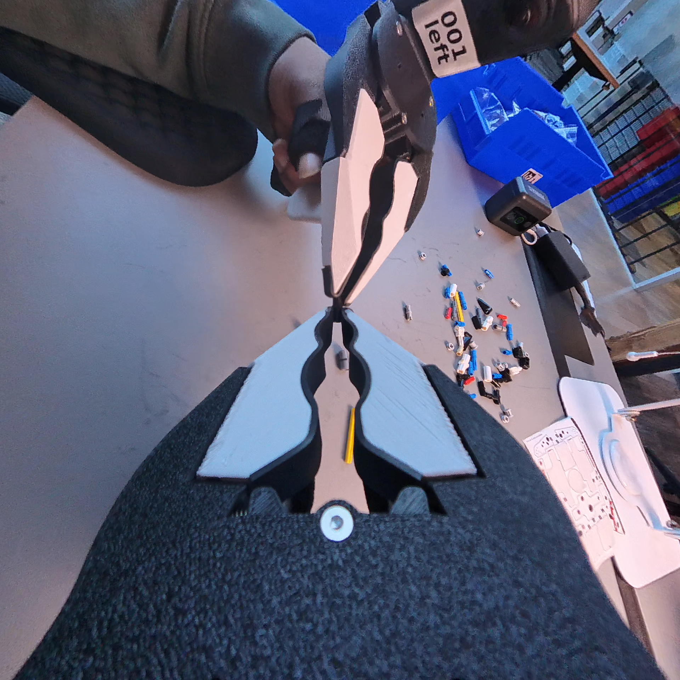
How much distance lies between the instruction sheet near (574,485) and the spot at (606,58), point to point? Reply in plain English.
Answer: From the instruction sheet near (574,485) to the spot at (606,58) it is 6591mm.
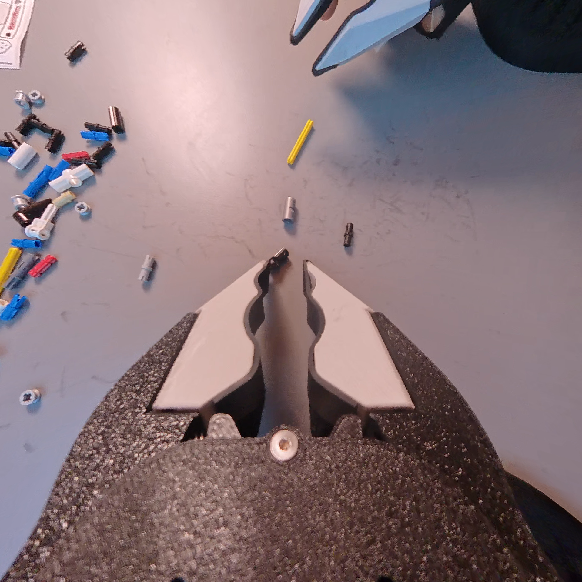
How much distance lies between the yellow axle near (300,142) and the small black pin near (278,256), point to point? Reply in plain English.
Answer: From the yellow axle near (300,142) to the small black pin near (278,256) it is 89mm.
